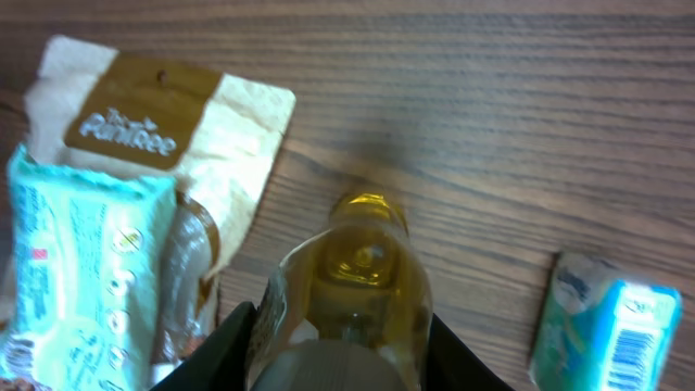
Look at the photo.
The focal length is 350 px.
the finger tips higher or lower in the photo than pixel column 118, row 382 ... Higher.
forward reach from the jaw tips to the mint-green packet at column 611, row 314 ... 3.6 cm.
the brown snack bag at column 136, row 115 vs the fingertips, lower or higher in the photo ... Higher.
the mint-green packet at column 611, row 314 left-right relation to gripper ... Right.
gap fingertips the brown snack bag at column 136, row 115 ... 16.8 cm.
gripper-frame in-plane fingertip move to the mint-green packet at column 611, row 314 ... Right: 10.8 cm, down: 3.1 cm.
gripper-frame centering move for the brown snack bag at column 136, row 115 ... Left: 11.5 cm, up: 3.1 cm.
